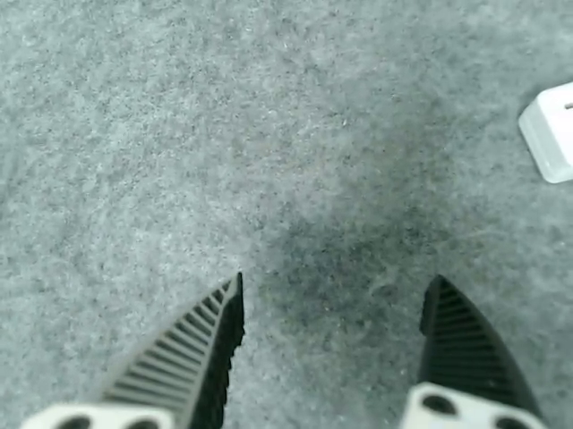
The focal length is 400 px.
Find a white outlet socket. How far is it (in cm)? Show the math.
Pixel: (551, 134)
Edges: (545, 89), (545, 180)
Size in pixels = 180 - 89 = 91 px
Real size ≈ 2.7 cm
Distance = focal length · real size / size in pixels = 400 · 2.7 / 91 = 11.9 cm
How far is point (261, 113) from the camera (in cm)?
14.4
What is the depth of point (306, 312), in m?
0.134
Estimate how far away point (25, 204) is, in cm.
15.2
